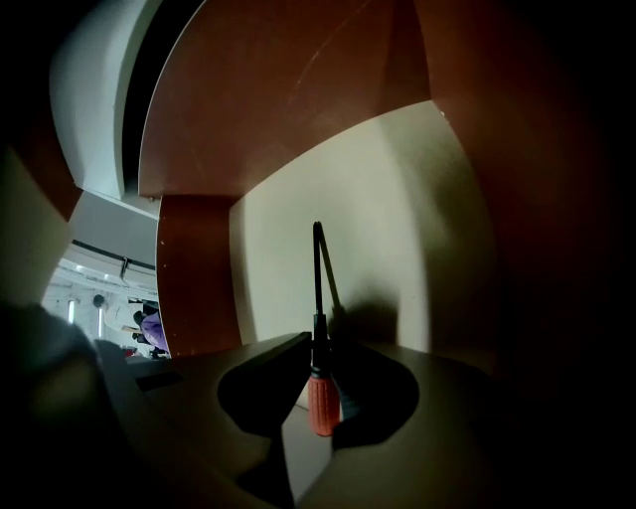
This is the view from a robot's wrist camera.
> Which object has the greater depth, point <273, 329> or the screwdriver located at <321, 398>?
Point <273, 329> lies farther out.
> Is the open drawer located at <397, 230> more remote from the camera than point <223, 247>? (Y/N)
N
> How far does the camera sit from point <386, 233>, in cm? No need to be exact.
Its depth is about 9 centimetres.
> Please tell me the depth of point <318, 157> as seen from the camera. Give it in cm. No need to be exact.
Close to 12 centimetres.
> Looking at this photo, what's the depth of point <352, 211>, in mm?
Roughly 101 millimetres.
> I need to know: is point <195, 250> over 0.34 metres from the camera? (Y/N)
N
